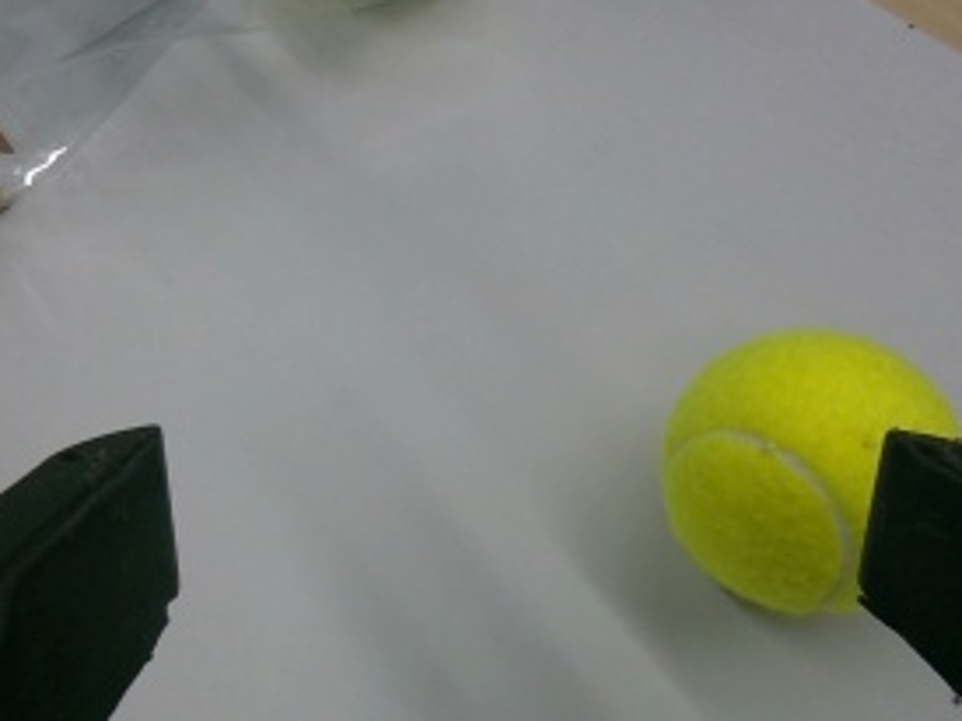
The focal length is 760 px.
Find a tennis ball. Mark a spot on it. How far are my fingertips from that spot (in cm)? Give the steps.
Where the fingertips would meet: at (513, 456), depth ≈ 11.2 cm
Tennis ball: at (792, 404), depth ≈ 15.7 cm
Forward = object depth − fingertip depth = 15.7 − 11.2 = 4.5 cm
Right of the fingertips ≈ 6.1 cm
Down from the fingertips ≈ -0.8 cm
Total distance = √(forward² + right² + down²) = √(4.5² + 6.1² + (-0.8)²) = 7.6 cm
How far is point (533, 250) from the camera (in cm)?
25.8
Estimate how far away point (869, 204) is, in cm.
26.2
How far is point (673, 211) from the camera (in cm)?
26.4
